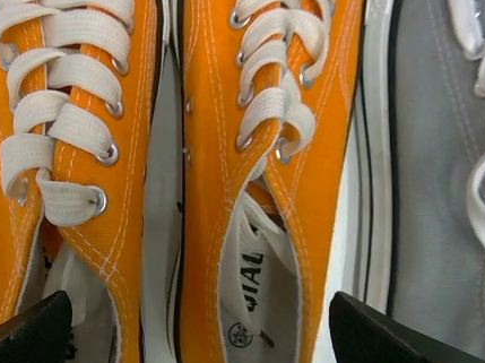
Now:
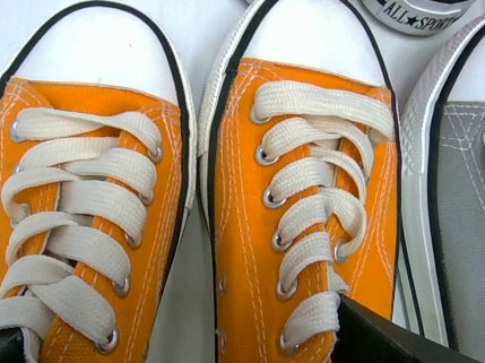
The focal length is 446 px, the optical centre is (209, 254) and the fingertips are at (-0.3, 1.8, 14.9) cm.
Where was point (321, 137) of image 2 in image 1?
out of view
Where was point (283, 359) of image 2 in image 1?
[238, 155]
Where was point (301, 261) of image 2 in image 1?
[257, 68]
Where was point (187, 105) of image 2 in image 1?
out of view
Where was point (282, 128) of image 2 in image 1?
out of view
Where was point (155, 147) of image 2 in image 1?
out of view
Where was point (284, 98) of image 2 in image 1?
out of view
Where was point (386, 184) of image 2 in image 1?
[350, 20]
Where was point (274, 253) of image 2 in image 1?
[236, 70]
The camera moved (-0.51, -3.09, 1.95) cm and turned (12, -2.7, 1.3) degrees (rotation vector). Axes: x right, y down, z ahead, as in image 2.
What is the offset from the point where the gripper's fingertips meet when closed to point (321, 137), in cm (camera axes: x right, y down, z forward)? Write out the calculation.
Match in image 1: out of view, so can't triangulate
Depth ≈ 15.3 cm
Right of the camera = (x - centre x) × depth / focal length = (321 - 209) × 15.3 / 446 = 3.8 cm
Down from the camera = (y - centre y) × depth / focal length = (137 - 254) × 15.3 / 446 = -4.0 cm
From the fingertips = (right, down, depth) - fingertips = (3.8, -4.0, 15.3) - (-0.3, 1.8, 14.9) = (4.1, -5.8, 0.4) cm
Between the fingers? no
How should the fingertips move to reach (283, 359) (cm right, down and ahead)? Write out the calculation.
Match in image 1: (238, 155)
Lens distortion: small
Corrected for the turn = (238, 155) rotated by (-12, 2.7, -1.3) degrees = (257, 249)
Disparity in y = 249 - 359 = -110 px
Pixels from centre = 249 - 254 = -5 px
Depth = (focal length × move down - pixels from centre × move ahead) / disparity = (446 × (-3.09) - (-5) × 1.95) / (-110) = (-1378.14 - (-9.75)) / (-110) = -1368.39 / (-110) = 12.4 cm
Right of the camera = (x - centre x) × depth / focal length = (283 - 209) × 12.4 / 446 = 2.1 cm
Down from the camera = (y - centre y) × depth / focal length = (359 - 254) × 12.4 / 446 = 2.9 cm
From the fingertips = (right, down, depth) - fingertips = (2.1, 2.9, 12.4) - (-0.3, 1.8, 14.9) = (2.4, 1.1, -2.5) cm
Between the fingers? maybe
